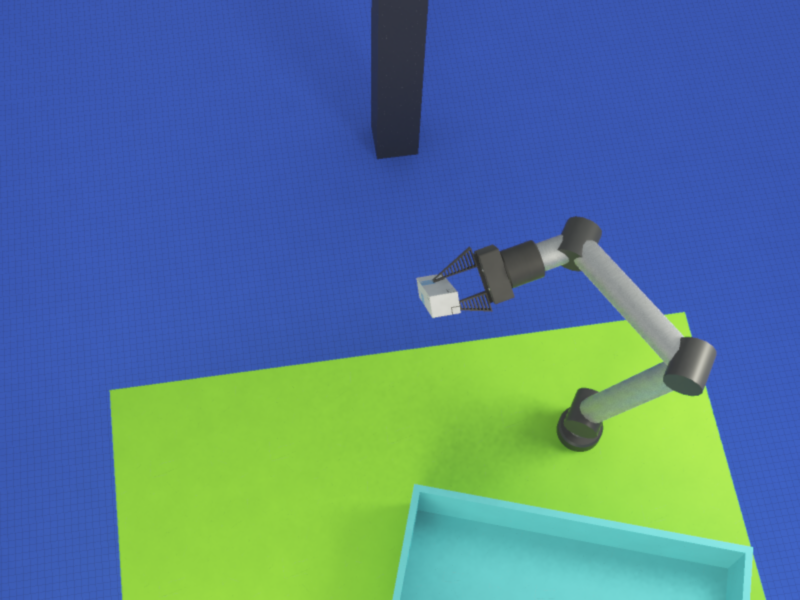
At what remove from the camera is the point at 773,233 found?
333.1cm

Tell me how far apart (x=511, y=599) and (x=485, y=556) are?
0.09 m

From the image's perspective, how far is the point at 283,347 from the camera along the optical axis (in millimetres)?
3154

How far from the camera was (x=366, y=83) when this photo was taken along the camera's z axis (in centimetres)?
351.2

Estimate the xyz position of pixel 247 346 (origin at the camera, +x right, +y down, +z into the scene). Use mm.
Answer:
(-392, 120, 3153)

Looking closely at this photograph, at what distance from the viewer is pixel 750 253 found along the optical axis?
330.3 cm

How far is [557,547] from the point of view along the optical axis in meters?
2.25

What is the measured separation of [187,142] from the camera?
341.3 centimetres

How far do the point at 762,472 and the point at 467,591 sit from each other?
1.14 metres

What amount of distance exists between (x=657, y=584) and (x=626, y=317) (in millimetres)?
545

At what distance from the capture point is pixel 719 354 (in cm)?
317.3

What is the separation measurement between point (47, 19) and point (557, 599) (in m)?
2.34

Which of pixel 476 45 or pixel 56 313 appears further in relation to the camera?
pixel 476 45

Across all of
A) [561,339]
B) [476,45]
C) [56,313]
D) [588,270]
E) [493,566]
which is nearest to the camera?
[588,270]

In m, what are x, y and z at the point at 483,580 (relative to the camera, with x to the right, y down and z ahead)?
(0.151, 0.507, 2.218)

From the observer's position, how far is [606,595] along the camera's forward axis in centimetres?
221.2

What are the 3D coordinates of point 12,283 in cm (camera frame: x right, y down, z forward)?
(-101.6, -4.3, 321.5)

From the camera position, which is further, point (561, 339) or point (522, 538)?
point (561, 339)

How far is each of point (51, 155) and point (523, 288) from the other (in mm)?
1348

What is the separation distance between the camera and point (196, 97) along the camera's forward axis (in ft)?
11.41

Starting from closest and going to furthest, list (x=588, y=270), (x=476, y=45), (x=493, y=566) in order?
(x=588, y=270) < (x=493, y=566) < (x=476, y=45)

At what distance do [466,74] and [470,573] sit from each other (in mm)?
1742

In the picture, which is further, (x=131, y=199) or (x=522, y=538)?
(x=131, y=199)
